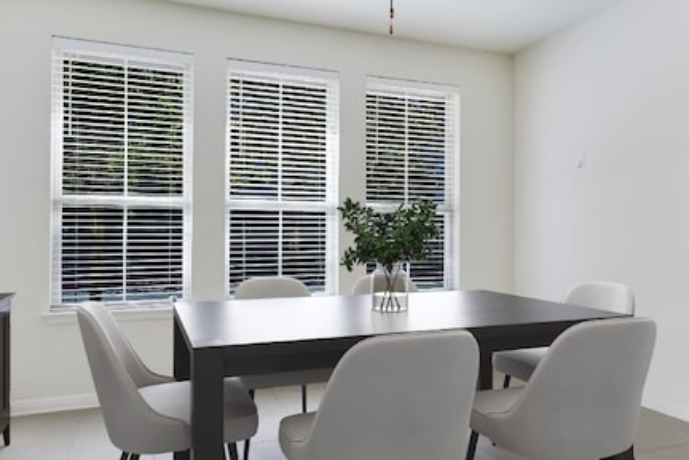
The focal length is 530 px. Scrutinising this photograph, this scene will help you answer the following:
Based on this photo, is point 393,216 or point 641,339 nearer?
point 641,339

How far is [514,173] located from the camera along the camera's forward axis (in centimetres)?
492

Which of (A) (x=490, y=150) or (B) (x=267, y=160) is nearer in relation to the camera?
(B) (x=267, y=160)

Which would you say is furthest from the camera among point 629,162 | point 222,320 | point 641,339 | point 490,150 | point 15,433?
point 490,150

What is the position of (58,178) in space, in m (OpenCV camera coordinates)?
(-1.91, -0.35, 3.56)

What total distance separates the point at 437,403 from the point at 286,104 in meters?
3.14

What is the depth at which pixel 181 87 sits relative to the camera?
3839 mm

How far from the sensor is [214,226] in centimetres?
389

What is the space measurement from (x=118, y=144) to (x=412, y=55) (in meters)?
2.47

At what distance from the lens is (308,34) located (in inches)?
164

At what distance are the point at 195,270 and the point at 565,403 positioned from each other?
2808 mm

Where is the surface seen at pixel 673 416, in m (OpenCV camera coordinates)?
(2.12, 1.19, 3.42)

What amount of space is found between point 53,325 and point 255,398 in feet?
4.73

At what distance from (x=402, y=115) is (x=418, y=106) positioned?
0.19 meters

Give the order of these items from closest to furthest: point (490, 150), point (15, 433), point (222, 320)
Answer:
point (222, 320) < point (15, 433) < point (490, 150)

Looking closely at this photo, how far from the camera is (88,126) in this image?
3.62 m

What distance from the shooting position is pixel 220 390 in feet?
5.05

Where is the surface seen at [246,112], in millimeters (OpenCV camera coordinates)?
(-744, -887, 4038)

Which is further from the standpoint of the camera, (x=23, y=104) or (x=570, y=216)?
(x=570, y=216)

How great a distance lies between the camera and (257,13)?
395 centimetres

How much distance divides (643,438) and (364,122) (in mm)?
2912

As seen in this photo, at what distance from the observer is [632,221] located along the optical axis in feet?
12.3

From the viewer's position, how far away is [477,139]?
480 cm
